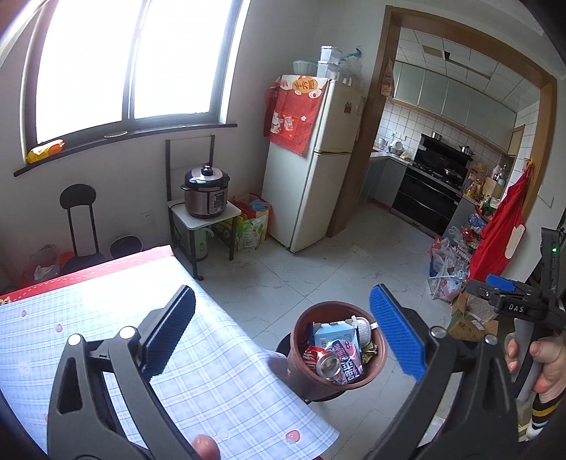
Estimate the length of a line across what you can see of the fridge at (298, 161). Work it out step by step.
Actual size ≈ 63.6 cm
Opposite edges: (268, 152), (344, 175)
Size in the image = √((344 - 268)² + (175 - 152)²) = 79 px
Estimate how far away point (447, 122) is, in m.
2.23
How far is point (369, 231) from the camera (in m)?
2.37
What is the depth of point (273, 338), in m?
1.14
